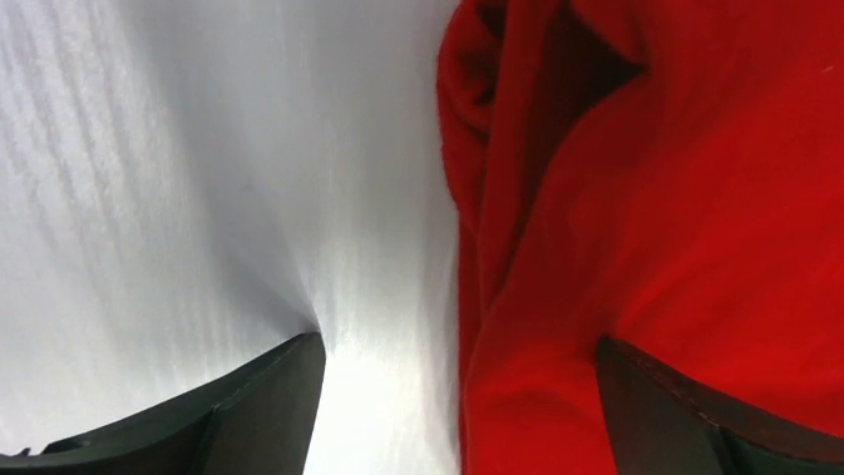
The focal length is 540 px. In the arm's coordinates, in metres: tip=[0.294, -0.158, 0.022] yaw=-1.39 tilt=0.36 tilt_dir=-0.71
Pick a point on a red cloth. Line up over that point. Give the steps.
Red cloth: pixel (720, 134)
Going straight down, the gripper lands at: (450, 331)
Gap right in the image ≈ 0.059 m
Gap up in the image ≈ 0.057 m
Image right, in the arm's axes = (cos(yaw), sin(yaw)) = (cos(-1.39), sin(-1.39)) = (0.180, -0.984)
Image up, in the arm's axes = (-sin(yaw), cos(yaw)) = (0.984, 0.180)
Move = gap right × image right + gap up × image up = 0.059 × (0.180, -0.984) + 0.057 × (0.984, 0.180) = (0.067, -0.048) m
Goal = tip + move = (0.294, -0.158) + (0.067, -0.048) = (0.361, -0.206) m
Distance to move = √(0.067² + (-0.048)²) = 0.082 m
Lined up before moving (within 0.02 m)? 0.082 ≥ 0.02, so no
